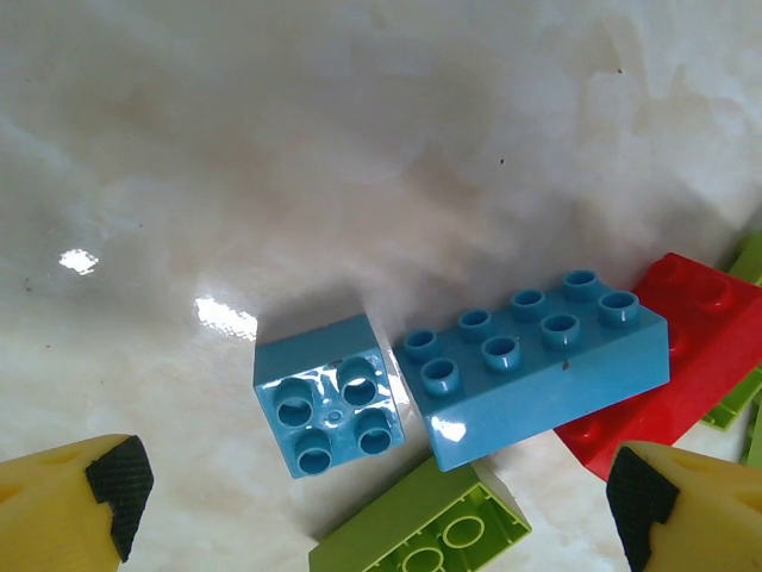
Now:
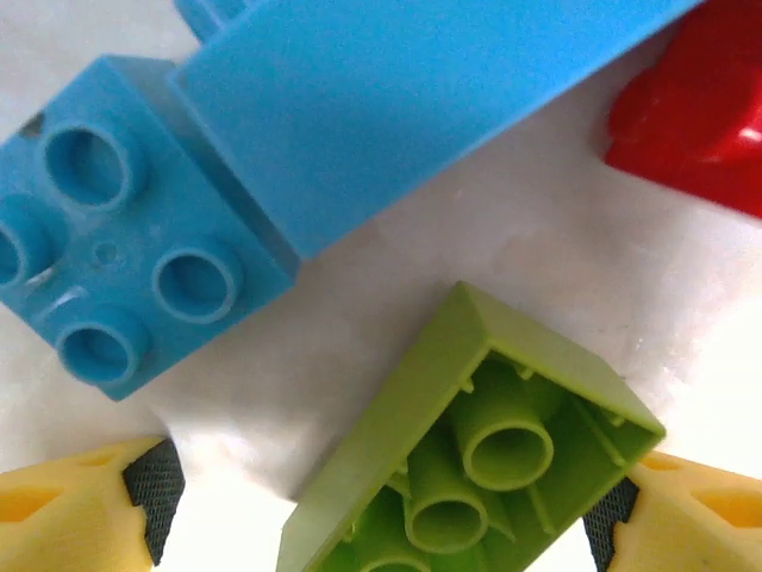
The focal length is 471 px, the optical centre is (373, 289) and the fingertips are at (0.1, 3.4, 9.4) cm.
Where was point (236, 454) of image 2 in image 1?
[293, 504]
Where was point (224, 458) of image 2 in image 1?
[287, 506]
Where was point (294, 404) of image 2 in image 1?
[343, 480]
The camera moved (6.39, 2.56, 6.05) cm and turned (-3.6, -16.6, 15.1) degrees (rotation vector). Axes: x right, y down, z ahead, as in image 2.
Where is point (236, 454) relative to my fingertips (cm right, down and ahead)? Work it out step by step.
In image 1: (293, 504)
Lens distortion: small
Corrected for the turn = (293, 504) rotated by (3.6, 16.6, -15.1) degrees = (483, 466)
Parallax in x = 483 − 236 = 247 px
Pixels from centre = 483 − 373 = 110 px
Depth = (focal length × move right − pixels from centre × move ahead) ÷ parallax = (471 × 6.39 − 110 × 6.05) ÷ 247 = (3009.69 − 665.5) ÷ 247 = 2344.19 ÷ 247 = 9.5 cm
Right of the camera = (x − centre x) × depth ÷ focal length = (236 − 373) × 9.5 ÷ 471 = -2.8 cm
Down from the camera = (y − centre y) × depth ÷ focal length = (454 − 289) × 9.5 ÷ 471 = 3.3 cm
From the fingertips = (right, down, depth) − fingertips = (-2.8, 3.3, 9.5) − (0.1, 3.4, 9.4) = (-2.9, -0.1, 0.1) cm
If I closed now, would that point be between the fingertips? maybe
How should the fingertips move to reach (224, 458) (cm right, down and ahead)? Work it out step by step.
In image 1: (287, 506)
Lens distortion: small
Corrected for the turn = (287, 506) rotated by (3.6, 16.6, -15.1) degrees = (478, 469)
Parallax in x = 478 − 224 = 254 px
Pixels from centre = 478 − 373 = 105 px
Depth = (focal length × move right − pixels from centre × move ahead) ÷ parallax = (471 × 6.39 − 105 × 6.05) ÷ 254 = (3009.69 − 635.25) ÷ 254 = 2374.44 ÷ 254 = 9.3 cm
Right of the camera = (x − centre x) × depth ÷ focal length = (224 − 373) × 9.3 ÷ 471 = -2.9 cm
Down from the camera = (y − centre y) × depth ÷ focal length = (458 − 289) × 9.3 ÷ 471 = 3.3 cm
From the fingertips = (right, down, depth) − fingertips = (-2.9, 3.3, 9.3) − (0.1, 3.4, 9.4) = (-3.0, -0.1, -0.1) cm
If I closed now, would that point be between the fingertips? maybe
